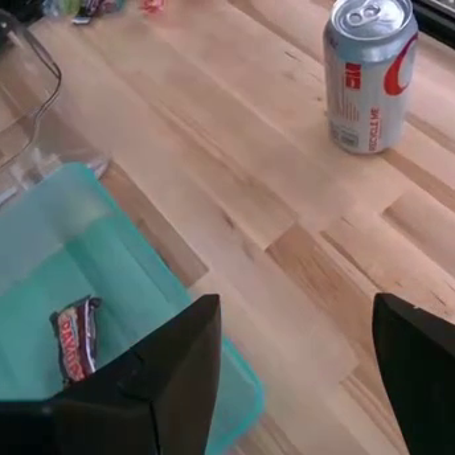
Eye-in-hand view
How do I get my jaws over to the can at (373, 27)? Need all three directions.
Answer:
right by 6.2 cm, then up by 8.7 cm, then forward by 21.8 cm
